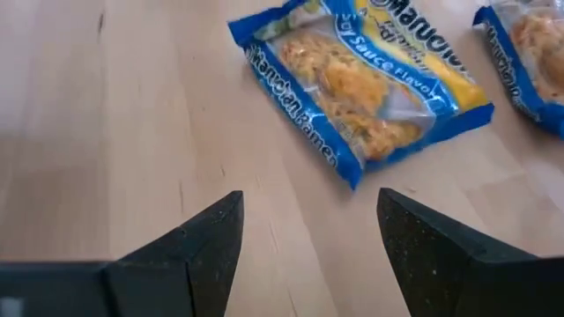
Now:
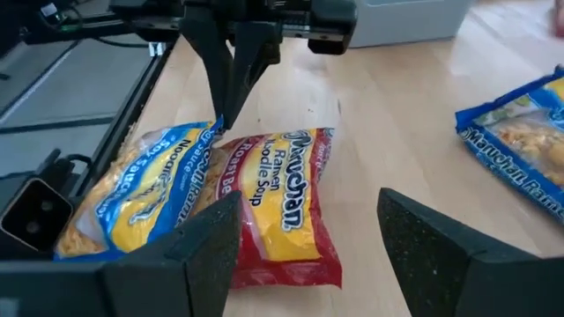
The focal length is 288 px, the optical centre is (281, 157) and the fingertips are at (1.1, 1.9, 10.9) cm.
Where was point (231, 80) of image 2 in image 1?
out of view
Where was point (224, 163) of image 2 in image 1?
out of view
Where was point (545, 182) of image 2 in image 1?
[315, 113]
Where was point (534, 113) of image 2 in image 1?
[320, 21]
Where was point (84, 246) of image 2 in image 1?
out of view
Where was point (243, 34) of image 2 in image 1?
out of view
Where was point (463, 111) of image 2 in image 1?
[239, 21]
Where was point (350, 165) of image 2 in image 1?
[90, 108]
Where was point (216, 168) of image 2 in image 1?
out of view
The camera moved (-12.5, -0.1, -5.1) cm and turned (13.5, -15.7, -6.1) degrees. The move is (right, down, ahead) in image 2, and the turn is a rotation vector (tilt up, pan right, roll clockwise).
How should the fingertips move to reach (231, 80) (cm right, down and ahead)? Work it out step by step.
In image 1: out of view, so can't triangulate
Estimated depth ≈ 21.2 cm
Right of the camera = (x - centre x) × depth / focal length = (231 - 281) × 21.2 / 288 = -3.7 cm
Down from the camera = (y - centre y) × depth / focal length = (80 - 157) × 21.2 / 288 = -5.7 cm
Offset = (right, down, depth) - fingertips = (-3.7, -5.7, 21.2) - (1.1, 1.9, 10.9) = (-4.8, -7.6, 10.3) cm
Is that point where the fingertips would close? no
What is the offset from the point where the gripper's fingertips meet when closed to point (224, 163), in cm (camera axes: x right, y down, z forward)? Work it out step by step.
In image 1: out of view, so can't triangulate
Estimated depth ≈ 21.2 cm
Right of the camera = (x - centre x) × depth / focal length = (224 - 281) × 21.2 / 288 = -4.2 cm
Down from the camera = (y - centre y) × depth / focal length = (163 - 157) × 21.2 / 288 = 0.4 cm
Offset = (right, down, depth) - fingertips = (-4.2, 0.4, 21.2) - (1.1, 1.9, 10.9) = (-5.3, -1.5, 10.3) cm
Is that point where the fingertips would close? no
